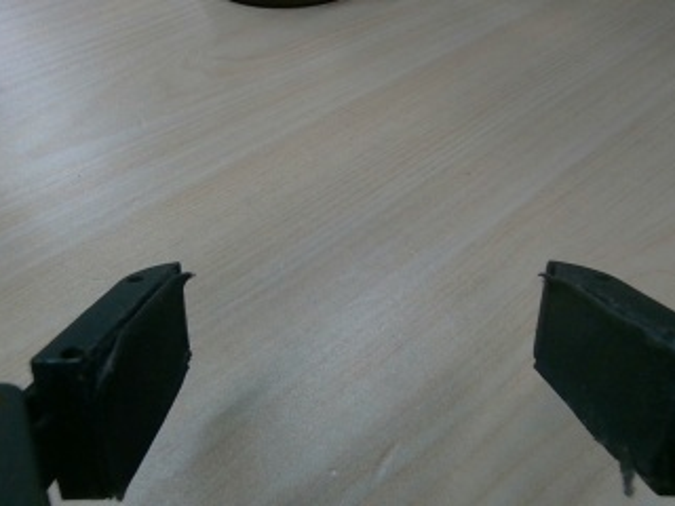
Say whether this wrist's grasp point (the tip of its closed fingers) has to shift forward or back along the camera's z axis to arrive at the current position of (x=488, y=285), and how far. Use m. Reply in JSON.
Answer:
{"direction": "forward", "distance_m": 0.024}

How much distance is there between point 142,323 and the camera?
0.073 meters

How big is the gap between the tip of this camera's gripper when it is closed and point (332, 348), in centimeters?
2.4

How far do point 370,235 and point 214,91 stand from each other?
3.91 inches

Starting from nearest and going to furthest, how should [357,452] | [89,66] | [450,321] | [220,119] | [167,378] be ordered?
[167,378], [357,452], [450,321], [220,119], [89,66]

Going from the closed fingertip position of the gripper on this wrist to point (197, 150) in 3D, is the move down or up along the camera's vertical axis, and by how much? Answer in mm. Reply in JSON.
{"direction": "up", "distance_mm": 45}

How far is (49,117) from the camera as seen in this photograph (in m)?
0.181

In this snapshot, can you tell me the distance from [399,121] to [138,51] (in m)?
0.129

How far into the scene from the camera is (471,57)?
0.210 m

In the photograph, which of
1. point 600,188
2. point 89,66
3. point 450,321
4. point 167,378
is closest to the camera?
point 167,378

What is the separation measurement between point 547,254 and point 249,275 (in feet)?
0.302

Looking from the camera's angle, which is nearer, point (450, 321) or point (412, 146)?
point (450, 321)

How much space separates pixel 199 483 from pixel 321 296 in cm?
5.7

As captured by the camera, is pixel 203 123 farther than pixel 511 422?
Yes

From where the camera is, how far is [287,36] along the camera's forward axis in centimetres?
21.8

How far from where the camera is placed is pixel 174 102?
187mm

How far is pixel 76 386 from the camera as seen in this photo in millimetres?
60

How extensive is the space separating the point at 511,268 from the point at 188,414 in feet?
0.330

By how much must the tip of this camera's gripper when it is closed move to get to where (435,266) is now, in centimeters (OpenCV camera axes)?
(2.2, -0.2, 2.7)

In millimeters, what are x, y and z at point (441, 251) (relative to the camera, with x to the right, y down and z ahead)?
(32, 0, 143)

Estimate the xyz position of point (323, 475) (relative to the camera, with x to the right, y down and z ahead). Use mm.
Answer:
(-3, 51, 105)

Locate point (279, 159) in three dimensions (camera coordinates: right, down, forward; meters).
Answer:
(-0.021, -0.035, 0.168)

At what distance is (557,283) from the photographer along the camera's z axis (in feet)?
0.282

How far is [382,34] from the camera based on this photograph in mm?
220

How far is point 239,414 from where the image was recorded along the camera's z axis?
0.369ft

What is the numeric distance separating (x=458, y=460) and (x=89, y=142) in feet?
0.548

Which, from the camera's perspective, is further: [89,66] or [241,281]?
[89,66]
